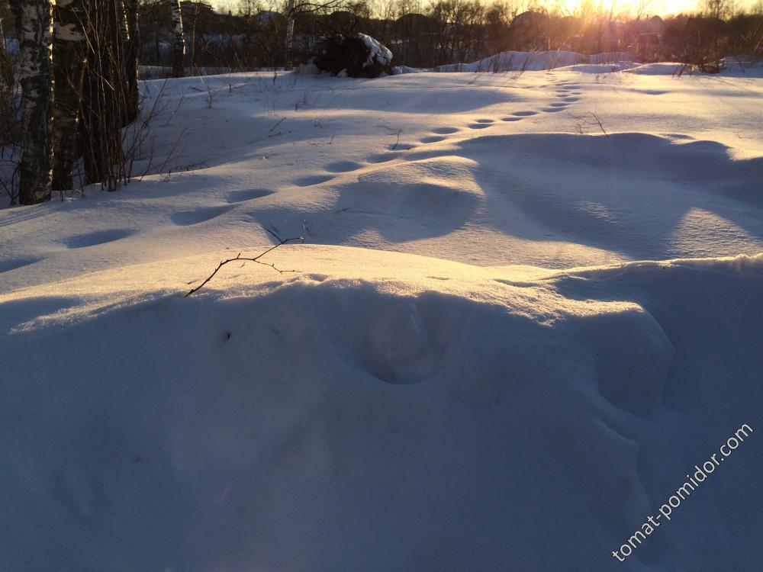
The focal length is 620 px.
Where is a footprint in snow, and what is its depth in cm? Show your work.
Pixel: (96, 238)
Edge pixels: (62, 243), (134, 231)
Apparent size = sqrt((134 - 62)**2 + (243 - 231)**2) = 73 px
Real size ~ 38.7 cm
Distance = focal length * real size / apparent size = 620 * 38.7 / 73 = 328.7 cm
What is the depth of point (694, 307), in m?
2.23
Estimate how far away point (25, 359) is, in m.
1.93
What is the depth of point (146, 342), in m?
1.98
